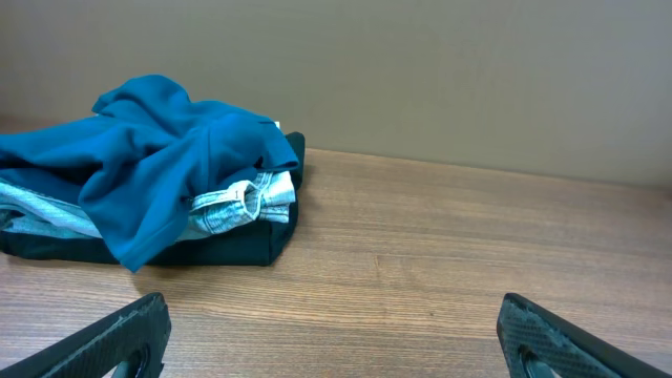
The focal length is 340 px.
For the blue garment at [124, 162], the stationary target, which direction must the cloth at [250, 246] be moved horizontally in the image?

left

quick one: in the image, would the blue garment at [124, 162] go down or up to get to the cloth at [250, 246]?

down

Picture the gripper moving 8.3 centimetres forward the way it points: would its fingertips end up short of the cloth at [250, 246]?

yes

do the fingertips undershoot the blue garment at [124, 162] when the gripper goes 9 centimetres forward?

yes

